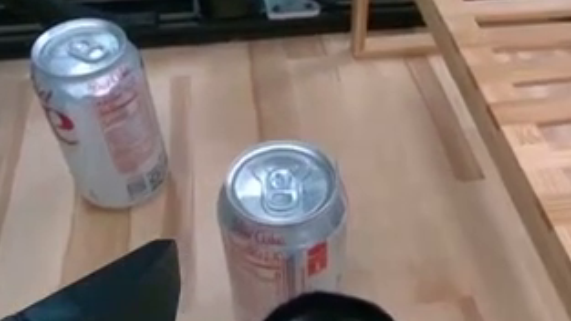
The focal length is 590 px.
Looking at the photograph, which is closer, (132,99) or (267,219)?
(267,219)

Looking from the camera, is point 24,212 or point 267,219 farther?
point 24,212

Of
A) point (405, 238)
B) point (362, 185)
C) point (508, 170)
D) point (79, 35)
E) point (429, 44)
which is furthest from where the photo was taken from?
point (429, 44)

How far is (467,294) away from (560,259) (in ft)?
0.593

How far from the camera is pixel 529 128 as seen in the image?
24.4 centimetres

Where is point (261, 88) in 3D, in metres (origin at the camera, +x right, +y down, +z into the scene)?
(-0.019, -0.062, 0.524)

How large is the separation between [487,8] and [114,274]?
0.271 m

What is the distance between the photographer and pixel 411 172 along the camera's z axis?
0.452 meters

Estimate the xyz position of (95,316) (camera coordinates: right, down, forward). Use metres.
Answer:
(-0.024, 0.020, 0.078)

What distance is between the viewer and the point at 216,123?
19.52 inches

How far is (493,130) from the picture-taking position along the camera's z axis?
252mm

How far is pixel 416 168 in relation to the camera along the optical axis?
45.3 cm

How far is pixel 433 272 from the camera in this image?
39.0 centimetres

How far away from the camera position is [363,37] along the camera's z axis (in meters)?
0.544

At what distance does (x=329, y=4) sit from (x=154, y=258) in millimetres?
511

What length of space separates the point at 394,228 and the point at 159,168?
0.564 feet

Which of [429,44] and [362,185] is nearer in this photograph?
[362,185]

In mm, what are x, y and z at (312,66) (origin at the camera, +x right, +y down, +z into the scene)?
(26, -85, 544)

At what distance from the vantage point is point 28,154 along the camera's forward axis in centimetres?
47.6

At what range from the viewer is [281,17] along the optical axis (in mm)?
565

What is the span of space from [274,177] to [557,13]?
174 mm

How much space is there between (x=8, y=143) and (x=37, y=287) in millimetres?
144

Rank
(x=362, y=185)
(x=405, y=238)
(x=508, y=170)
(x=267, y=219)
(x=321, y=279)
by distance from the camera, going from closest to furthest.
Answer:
1. (x=508, y=170)
2. (x=267, y=219)
3. (x=321, y=279)
4. (x=405, y=238)
5. (x=362, y=185)
